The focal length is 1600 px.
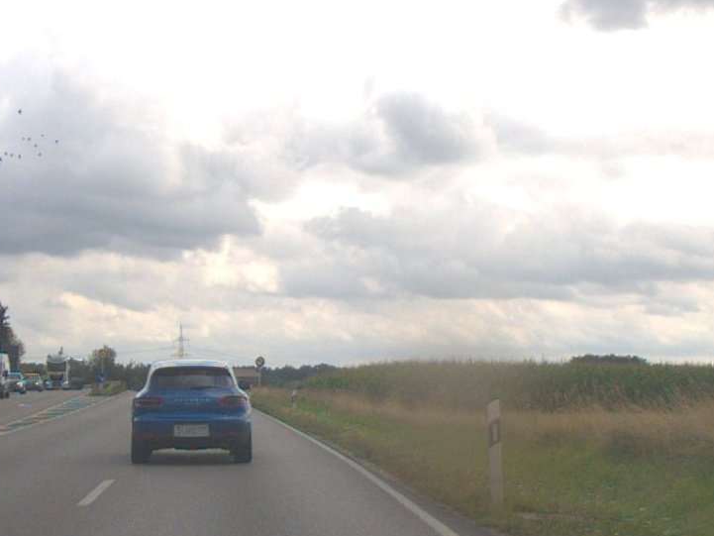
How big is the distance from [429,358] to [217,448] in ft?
182

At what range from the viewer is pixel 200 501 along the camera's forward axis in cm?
1724

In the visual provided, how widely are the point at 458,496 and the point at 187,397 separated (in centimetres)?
735

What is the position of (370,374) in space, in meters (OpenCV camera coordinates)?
(0.64, 4.79, 76.16)

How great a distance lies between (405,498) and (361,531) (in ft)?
11.2

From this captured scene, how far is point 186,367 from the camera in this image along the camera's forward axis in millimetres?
24616

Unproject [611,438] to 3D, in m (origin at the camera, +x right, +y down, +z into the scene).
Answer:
(3.76, 2.41, 23.82)

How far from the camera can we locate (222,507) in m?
16.4

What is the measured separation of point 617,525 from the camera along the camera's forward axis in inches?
574

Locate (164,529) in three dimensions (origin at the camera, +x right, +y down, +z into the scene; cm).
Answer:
(-174, 225, 1434)

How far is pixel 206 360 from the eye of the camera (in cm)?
2459

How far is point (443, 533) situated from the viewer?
543 inches

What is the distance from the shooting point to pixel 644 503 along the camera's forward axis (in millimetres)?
17641

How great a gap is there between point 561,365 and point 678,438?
58483 millimetres

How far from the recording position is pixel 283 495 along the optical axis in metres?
18.1

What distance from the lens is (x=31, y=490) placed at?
19.2 metres
